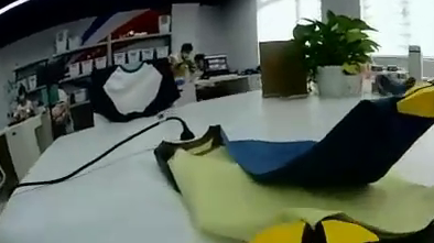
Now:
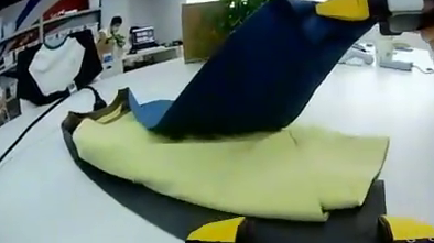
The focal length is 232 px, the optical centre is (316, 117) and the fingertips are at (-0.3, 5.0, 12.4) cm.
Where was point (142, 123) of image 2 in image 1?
[237, 162]
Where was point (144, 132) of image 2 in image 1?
[241, 170]
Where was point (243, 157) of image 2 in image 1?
[333, 202]
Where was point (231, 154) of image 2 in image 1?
[324, 200]
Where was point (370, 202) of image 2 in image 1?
[426, 241]
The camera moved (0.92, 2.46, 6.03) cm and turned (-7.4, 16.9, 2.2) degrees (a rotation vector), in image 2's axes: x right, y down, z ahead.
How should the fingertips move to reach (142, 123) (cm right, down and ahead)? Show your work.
Same point in image 1: (237, 162)
Lens distortion: too large to triangulate
Estimated depth ≈ 23.4 cm
Right of the camera ≈ -22.1 cm
Down from the camera ≈ 0.8 cm
From the fingertips = (right, down, depth) − fingertips = (-22.1, 0.8, 23.4) − (-0.3, 5.0, 12.4) = (-21.8, -4.2, 11.0) cm
Between the fingers? no
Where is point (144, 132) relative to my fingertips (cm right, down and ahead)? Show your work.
Same point in image 1: (241, 170)
Lens distortion: too large to triangulate
Estimated depth ≈ 22.1 cm
Right of the camera ≈ -20.5 cm
Down from the camera ≈ 1.8 cm
From the fingertips = (right, down, depth) − fingertips = (-20.5, 1.8, 22.1) − (-0.3, 5.0, 12.4) = (-20.2, -3.2, 9.7) cm
Between the fingers? no
